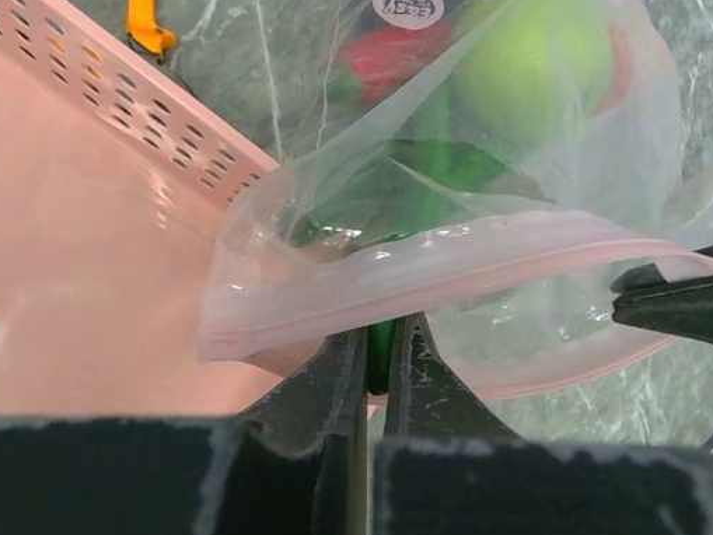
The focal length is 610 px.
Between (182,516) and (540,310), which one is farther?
(540,310)

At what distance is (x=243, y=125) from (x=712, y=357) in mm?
370

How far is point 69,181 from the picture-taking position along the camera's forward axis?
28.5cm

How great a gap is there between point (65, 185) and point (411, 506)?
29.0 centimetres

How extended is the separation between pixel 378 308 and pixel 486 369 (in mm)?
45

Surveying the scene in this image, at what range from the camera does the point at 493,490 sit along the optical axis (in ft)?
0.105

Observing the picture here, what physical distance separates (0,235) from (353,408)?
0.246m

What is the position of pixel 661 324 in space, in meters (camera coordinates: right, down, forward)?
(0.078, 0.014, 0.147)

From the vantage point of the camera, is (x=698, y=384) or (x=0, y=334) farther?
(x=698, y=384)

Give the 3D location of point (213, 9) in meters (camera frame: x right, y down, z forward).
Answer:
(-0.074, -0.135, 0.318)

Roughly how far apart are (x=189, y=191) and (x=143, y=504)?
0.282 m

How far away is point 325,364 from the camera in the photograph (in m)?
0.102

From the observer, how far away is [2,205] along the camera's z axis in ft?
0.905

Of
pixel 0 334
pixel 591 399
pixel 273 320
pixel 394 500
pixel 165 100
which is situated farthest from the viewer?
pixel 591 399

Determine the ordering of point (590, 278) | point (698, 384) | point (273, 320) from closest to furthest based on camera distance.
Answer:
point (273, 320) < point (590, 278) < point (698, 384)

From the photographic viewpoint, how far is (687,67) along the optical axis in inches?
17.47

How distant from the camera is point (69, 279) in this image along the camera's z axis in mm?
283

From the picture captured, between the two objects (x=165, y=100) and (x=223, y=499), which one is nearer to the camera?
(x=223, y=499)

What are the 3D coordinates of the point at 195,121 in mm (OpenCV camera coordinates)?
(-60, -55, 231)

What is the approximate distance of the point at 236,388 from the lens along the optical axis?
30.5cm

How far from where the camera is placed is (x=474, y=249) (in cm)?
12.5

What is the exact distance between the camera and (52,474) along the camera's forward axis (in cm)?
3.5

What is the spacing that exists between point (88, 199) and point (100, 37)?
91mm
